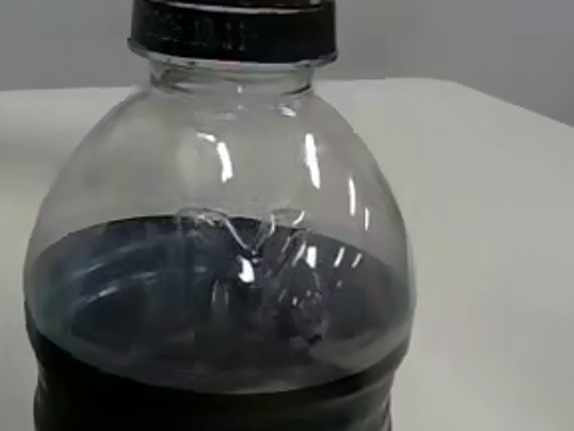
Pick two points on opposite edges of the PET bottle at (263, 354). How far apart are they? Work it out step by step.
Physical size ≈ 6.1 cm
Edges: (36, 354), (404, 354)
Size in pixels = 404 − 36 = 368 px
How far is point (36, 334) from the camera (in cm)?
12.7
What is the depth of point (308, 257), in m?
0.118
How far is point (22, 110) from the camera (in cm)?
68.9
